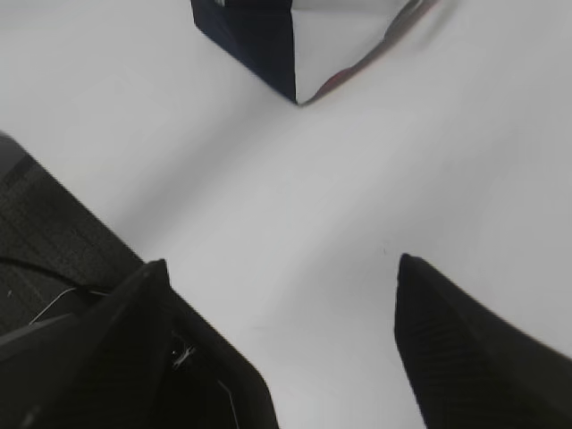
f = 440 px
**Question:** Can you see whether the spot at (212, 355) or the spot at (143, 62) is farther from the camera?
**Answer:** the spot at (212, 355)

**Question:** Roughly how far is the spot at (4, 63) from the spot at (143, 62) in the actual scene?
**Answer:** approximately 5.3in

**Question:** Check whether the distance from the camera to the spot at (415, 187) is below 12in.
**Answer:** no

